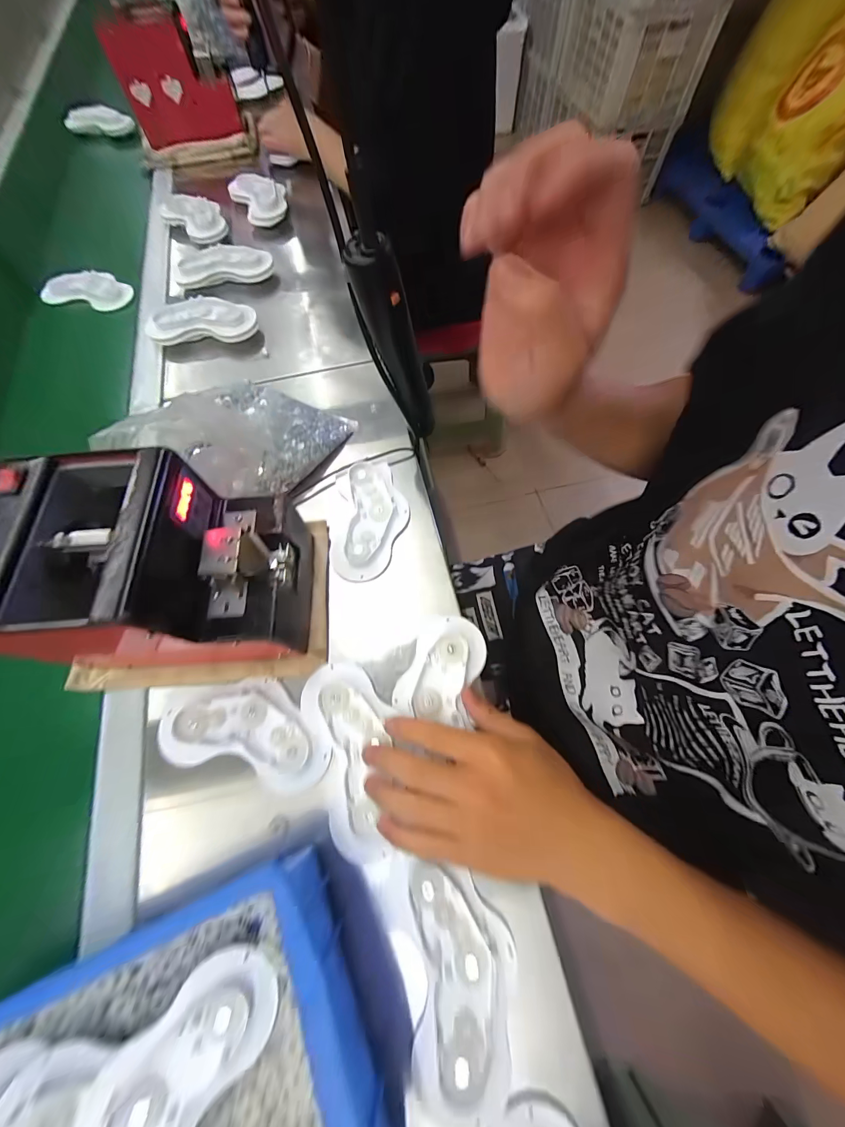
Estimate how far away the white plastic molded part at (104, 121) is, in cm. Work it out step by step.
Edge pixels: (64, 118), (135, 124)
Physical size ≈ 16.0 cm
Size in the image = √((135 − 64)² + (124 − 118)²) = 71 px
Focal length ≈ 360 px
Distance from the camera = focal length × physical size ÷ size in the image = 360 × 16.0 ÷ 71 = 81.1 cm
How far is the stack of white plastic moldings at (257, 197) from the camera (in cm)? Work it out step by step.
Edge pixels: (228, 193), (286, 193)
Physical size ≈ 10.1 cm
Size in the image = 286 − 228 = 58 px
Distance from the camera = focal length × physical size ÷ size in the image = 360 × 10.1 ÷ 58 = 62.7 cm
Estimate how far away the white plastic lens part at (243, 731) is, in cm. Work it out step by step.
Edge pixels: (159, 717), (329, 761)
Physical size ≈ 15.2 cm
Size in the image = √((329 − 159)² + (761 − 717)²) = 176 px
Distance from the camera = focal length × physical size ÷ size in the image = 360 × 15.2 ÷ 176 = 31.1 cm
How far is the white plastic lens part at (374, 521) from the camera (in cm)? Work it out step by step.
Edge pixels: (366, 461), (366, 582)
Physical size ≈ 13.1 cm
Size in the image = 582 − 461 = 121 px
Distance from the camera = focal length × physical size ÷ size in the image = 360 × 13.1 ÷ 121 = 39.0 cm
